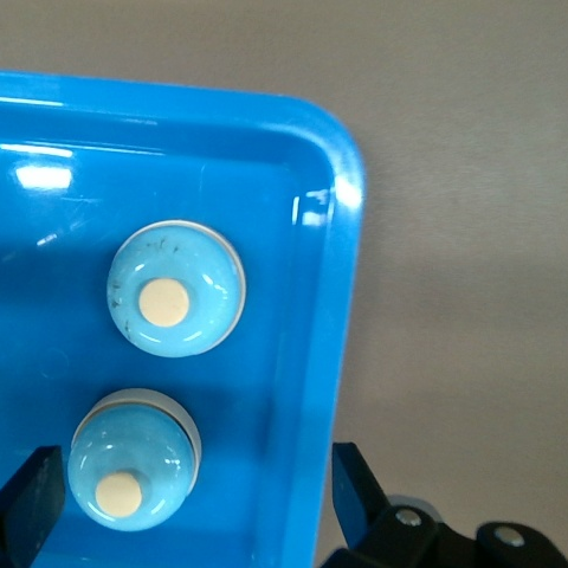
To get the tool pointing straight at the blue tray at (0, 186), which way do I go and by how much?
100 mm to the left, then 101 mm up
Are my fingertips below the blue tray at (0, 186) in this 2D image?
yes
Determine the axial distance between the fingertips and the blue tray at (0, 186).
73 mm
